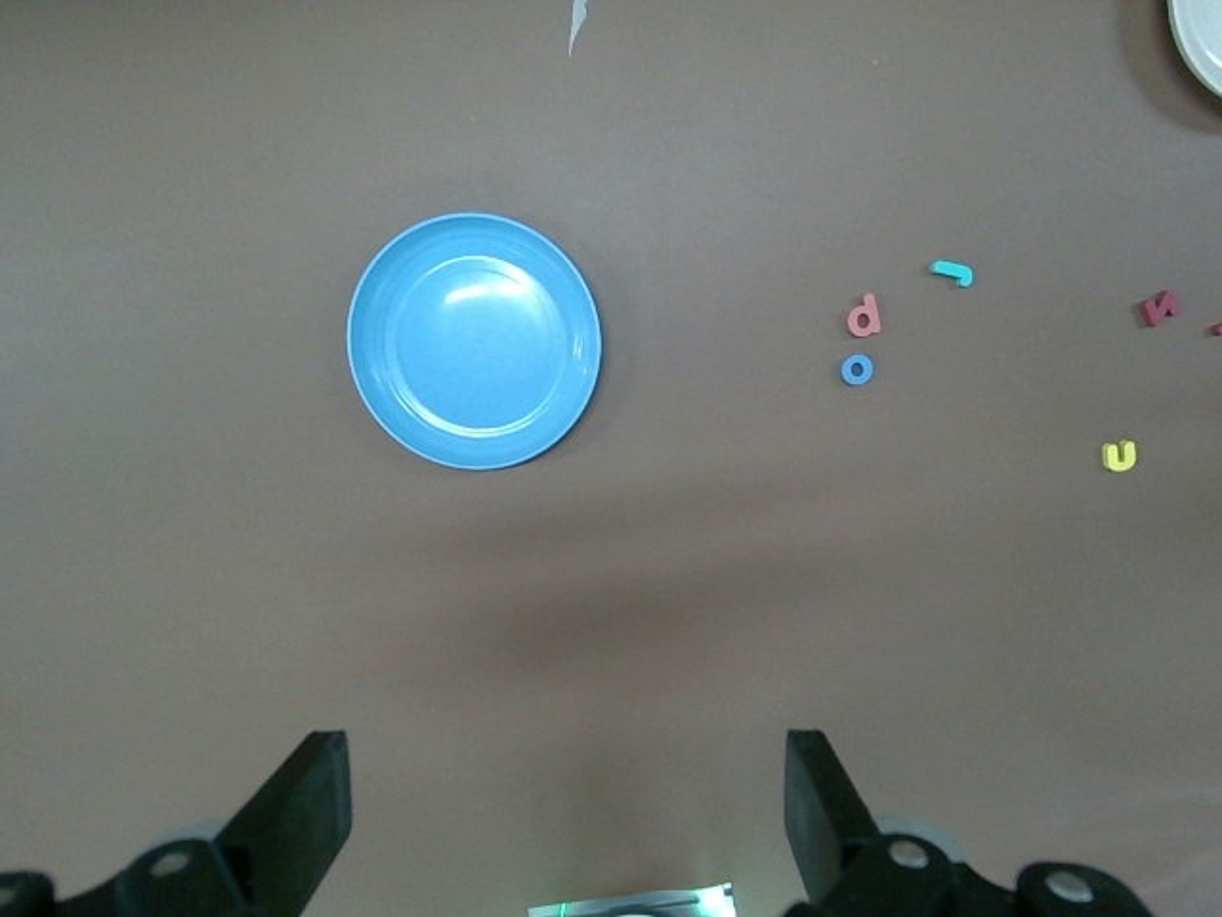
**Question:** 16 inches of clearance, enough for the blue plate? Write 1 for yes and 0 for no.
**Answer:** 1

